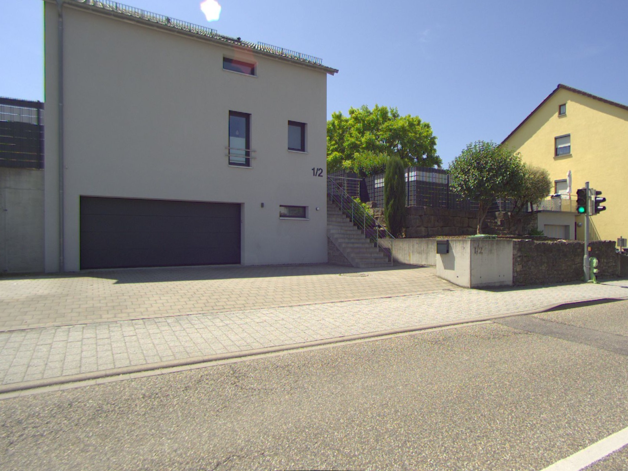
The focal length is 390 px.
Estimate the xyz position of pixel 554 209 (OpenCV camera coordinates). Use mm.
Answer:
(12813, -1338, 20377)

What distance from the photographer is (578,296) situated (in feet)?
30.1

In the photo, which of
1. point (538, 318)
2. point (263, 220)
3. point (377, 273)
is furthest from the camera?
point (263, 220)

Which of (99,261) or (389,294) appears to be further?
(99,261)

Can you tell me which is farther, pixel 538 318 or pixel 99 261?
pixel 99 261

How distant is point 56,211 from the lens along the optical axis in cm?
1096

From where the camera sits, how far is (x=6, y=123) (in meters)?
10.7

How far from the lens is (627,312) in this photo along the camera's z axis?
25.7 feet

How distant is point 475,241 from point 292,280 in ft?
17.0

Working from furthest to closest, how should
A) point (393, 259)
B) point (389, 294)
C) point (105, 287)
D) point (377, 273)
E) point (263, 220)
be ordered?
point (393, 259) → point (263, 220) → point (377, 273) → point (389, 294) → point (105, 287)

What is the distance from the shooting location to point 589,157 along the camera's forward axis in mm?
22577

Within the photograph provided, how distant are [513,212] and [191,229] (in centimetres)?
1339

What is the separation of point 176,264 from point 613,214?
23.6 meters

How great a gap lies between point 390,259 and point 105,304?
32.3 feet

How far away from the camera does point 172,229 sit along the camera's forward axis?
1297cm

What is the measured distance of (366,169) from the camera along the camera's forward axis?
2036 cm

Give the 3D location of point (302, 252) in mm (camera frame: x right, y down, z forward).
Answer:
(-438, 637, 14888)

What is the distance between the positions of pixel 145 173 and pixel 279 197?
462 centimetres

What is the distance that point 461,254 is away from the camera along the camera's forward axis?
10544 millimetres

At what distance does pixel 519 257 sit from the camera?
1160 cm

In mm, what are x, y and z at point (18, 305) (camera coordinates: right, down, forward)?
(-4738, 1077, 6271)

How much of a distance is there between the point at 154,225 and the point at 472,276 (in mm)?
9885

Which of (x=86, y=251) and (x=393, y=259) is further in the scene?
(x=393, y=259)
